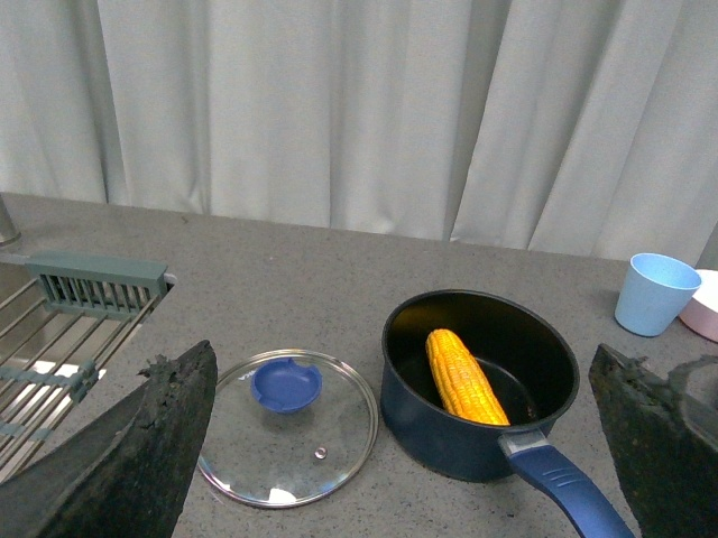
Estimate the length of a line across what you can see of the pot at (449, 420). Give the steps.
Real span ~ 15.2 cm
Opposite edges: (486, 481), (553, 328)
Span in pixels = sqrt((553 - 486)**2 + (481 - 328)**2) = 167 px
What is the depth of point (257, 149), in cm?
67.7
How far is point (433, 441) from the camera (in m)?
0.357
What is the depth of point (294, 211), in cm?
72.9
